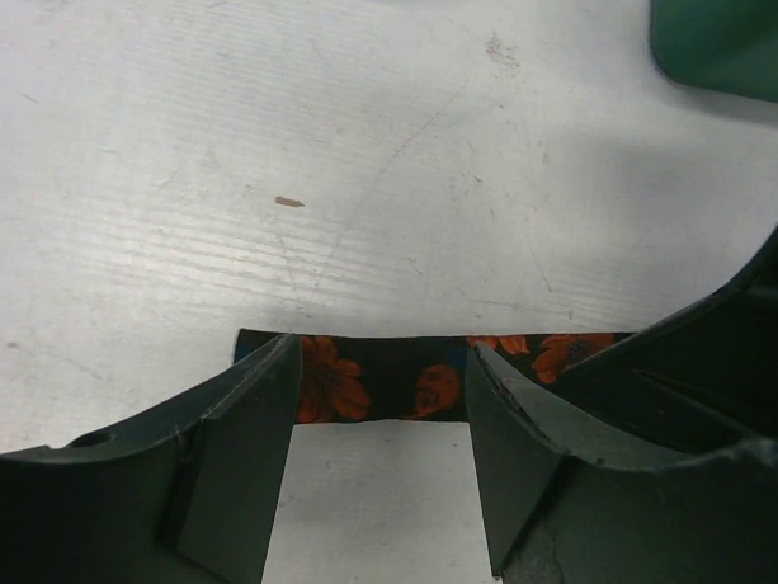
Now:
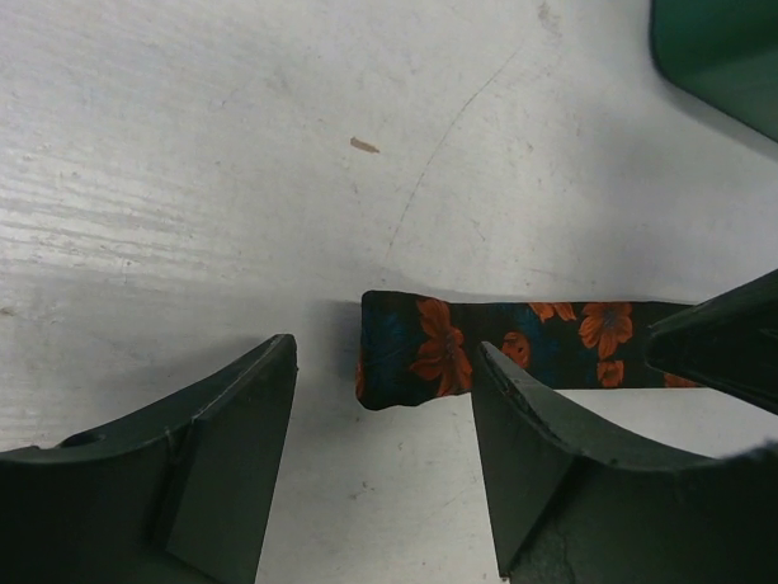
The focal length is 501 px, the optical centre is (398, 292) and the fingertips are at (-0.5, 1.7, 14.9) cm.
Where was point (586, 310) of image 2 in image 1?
[548, 343]
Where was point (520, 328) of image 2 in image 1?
[449, 361]
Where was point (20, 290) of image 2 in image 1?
[20, 328]
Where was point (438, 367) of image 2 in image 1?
[302, 397]
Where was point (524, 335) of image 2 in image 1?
[454, 368]
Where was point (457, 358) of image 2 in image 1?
[336, 388]
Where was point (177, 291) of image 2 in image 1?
[129, 328]
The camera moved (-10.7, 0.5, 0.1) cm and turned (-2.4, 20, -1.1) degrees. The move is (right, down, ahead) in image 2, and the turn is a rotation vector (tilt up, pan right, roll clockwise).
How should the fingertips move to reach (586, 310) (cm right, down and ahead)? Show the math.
In image 1: (548, 343)
Lens distortion: small
With the camera's turn undone = (548, 343) rotated by (2.4, -20, 1.1) degrees = (368, 321)
Parallax in x = 368 - 586 = -218 px
Pixels from centre = 368 - 398 = -30 px
Depth = (focal length · move right - pixels from centre · move ahead) / parallax = (501 · (-10.7) - (-30) · 0.1) / (-218) = (-5360.7 - (-3)) / (-218) = -5357.7 / (-218) = 24.6 cm
Right of the camera = (x - centre x) · depth / focal length = (586 - 398) · 24.6 / 501 = 9.2 cm
Down from the camera = (y - centre y) · depth / focal length = (310 - 292) · 24.6 / 501 = 0.9 cm
Offset = (right, down, depth) - fingertips = (9.2, 0.9, 24.6) - (-0.5, 1.7, 14.9) = (9.7, -0.8, 9.7) cm
Between the fingers? no
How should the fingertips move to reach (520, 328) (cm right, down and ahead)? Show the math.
In image 1: (449, 361)
Lens distortion: small
With the camera's turn undone = (449, 361) rotated by (2.4, -20, 1.1) degrees = (270, 340)
Parallax in x = 270 - 520 = -250 px
Pixels from centre = 270 - 398 = -128 px
Depth = (focal length · move right - pixels from centre · move ahead) / parallax = (501 · (-10.7) - (-128) · 0.1) / (-250) = (-5360.7 - (-12.8)) / (-250) = -5347.9 / (-250) = 21.4 cm
Right of the camera = (x - centre x) · depth / focal length = (520 - 398) · 21.4 / 501 = 5.2 cm
Down from the camera = (y - centre y) · depth / focal length = (328 - 292) · 21.4 / 501 = 1.5 cm
Offset = (right, down, depth) - fingertips = (5.2, 1.5, 21.4) - (-0.5, 1.7, 14.9) = (5.7, -0.2, 6.5) cm
Between the fingers? no
